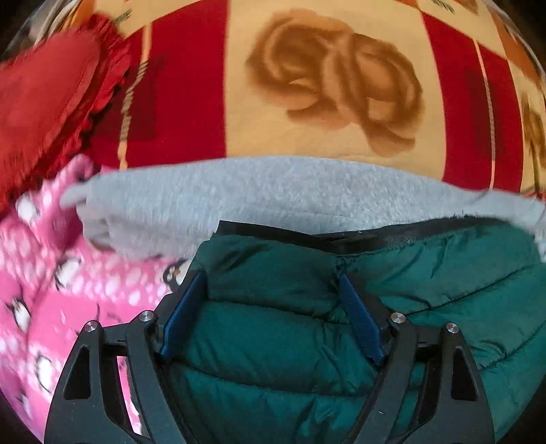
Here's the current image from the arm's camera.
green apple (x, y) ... Not in the image
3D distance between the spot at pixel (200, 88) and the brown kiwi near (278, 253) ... Can't see any brown kiwi
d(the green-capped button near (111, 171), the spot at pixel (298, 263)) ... Green-capped button not visible
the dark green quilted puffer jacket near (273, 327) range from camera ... 97 mm
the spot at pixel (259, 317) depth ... 102 mm
